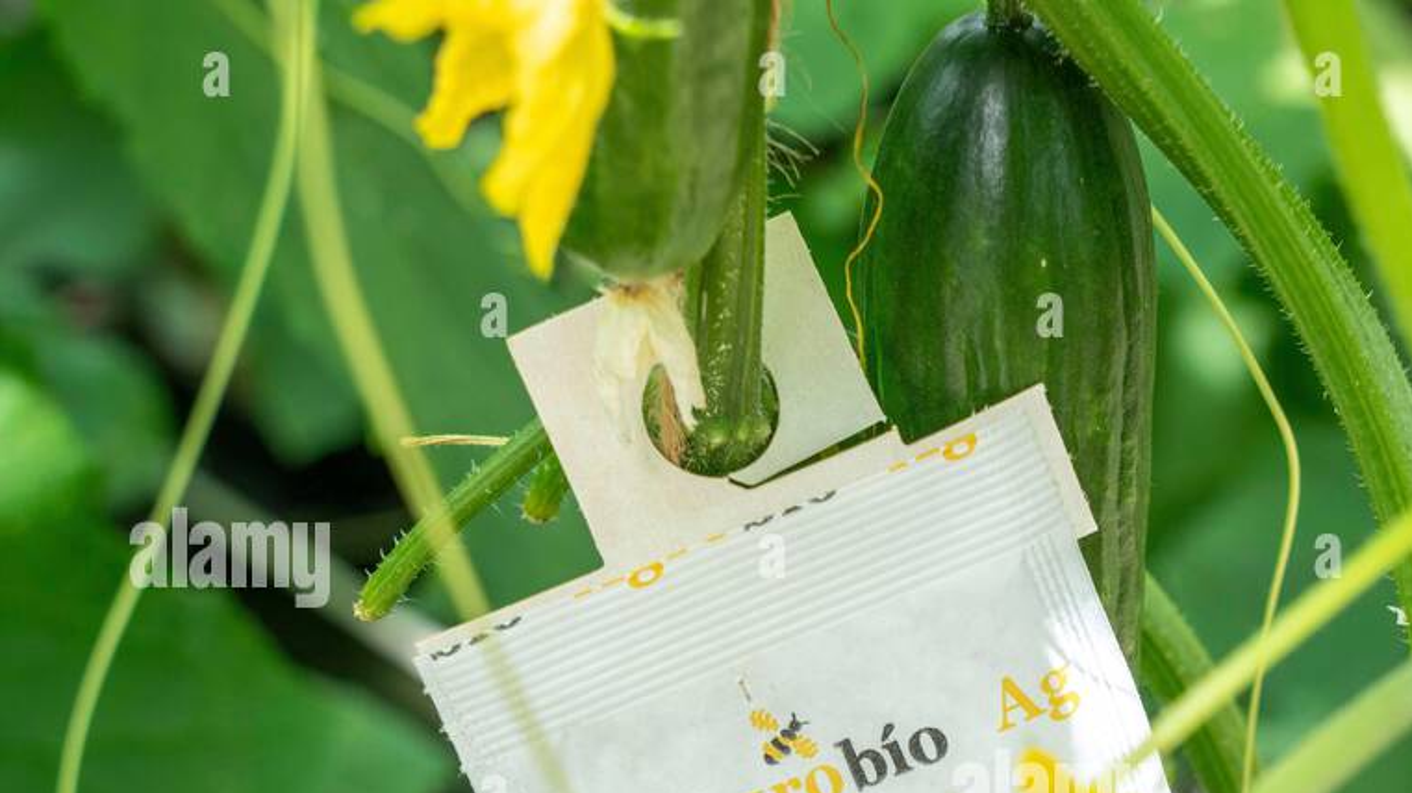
### Compute the depth of the cardboard hanging tab at (668,490) in camera coordinates.
about 13.4 inches

### camera to the surface at (1049,136) distance pls
about 13.6 inches

### Need depth of the surface at (1086,686) from the camera.
about 13.4 inches

### how far between the surface at (1086,686) and the cardboard hanging tab at (668,490)
about 1.6 inches

### Work out how far the surface at (573,71) is from the camera's viewpoint.
about 11.5 inches

### How far off is the surface at (1374,390) from whoever took this picture?
about 13.4 inches

### dist the surface at (1374,390) to the surface at (1049,136)?
about 1.5 inches

